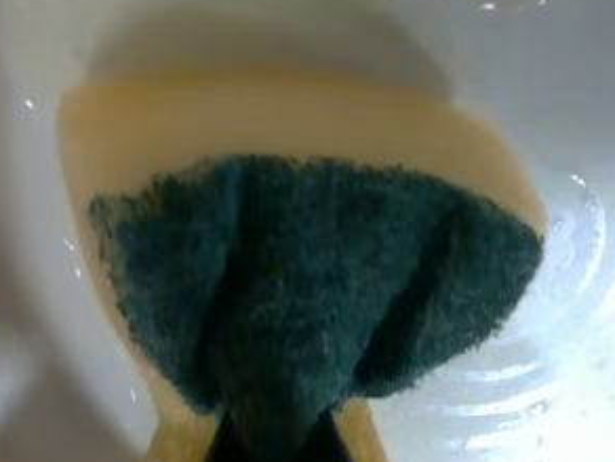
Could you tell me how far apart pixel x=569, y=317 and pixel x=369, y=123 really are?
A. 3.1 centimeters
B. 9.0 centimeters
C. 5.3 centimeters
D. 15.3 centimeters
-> C. 5.3 centimeters
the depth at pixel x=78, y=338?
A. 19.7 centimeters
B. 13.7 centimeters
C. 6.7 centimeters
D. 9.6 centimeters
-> D. 9.6 centimeters
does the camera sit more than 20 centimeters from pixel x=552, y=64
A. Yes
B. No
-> B. No
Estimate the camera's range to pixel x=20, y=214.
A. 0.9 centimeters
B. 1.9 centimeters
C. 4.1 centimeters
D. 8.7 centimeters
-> D. 8.7 centimeters
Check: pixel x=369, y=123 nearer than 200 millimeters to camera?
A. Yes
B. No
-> A. Yes
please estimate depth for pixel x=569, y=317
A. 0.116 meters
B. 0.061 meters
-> A. 0.116 meters
